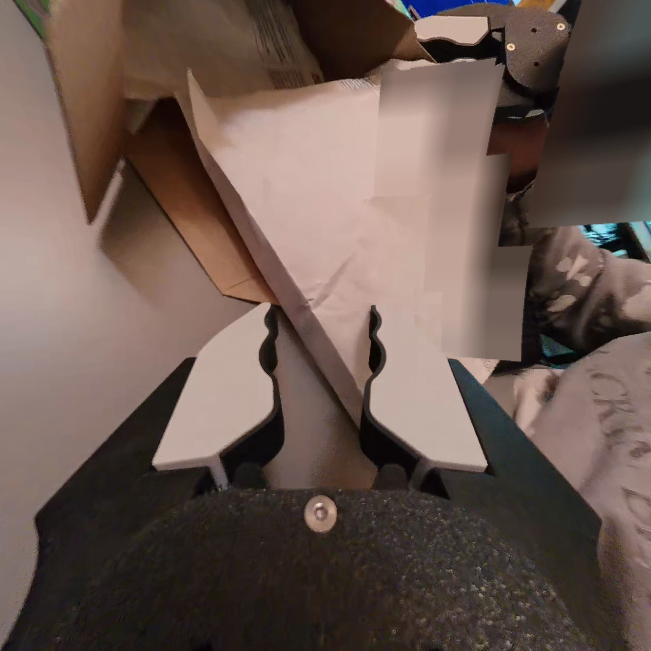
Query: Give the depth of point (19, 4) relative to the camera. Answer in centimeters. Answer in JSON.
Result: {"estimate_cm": 13.0}
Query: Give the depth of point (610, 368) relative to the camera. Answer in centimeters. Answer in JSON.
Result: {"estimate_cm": 28.9}
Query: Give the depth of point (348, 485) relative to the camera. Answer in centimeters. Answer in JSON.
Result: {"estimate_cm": 16.0}
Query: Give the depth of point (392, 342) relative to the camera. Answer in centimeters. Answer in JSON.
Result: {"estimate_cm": 9.9}
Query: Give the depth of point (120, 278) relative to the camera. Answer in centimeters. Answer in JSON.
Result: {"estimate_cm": 12.7}
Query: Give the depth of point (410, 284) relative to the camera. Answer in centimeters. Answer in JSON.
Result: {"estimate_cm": 15.9}
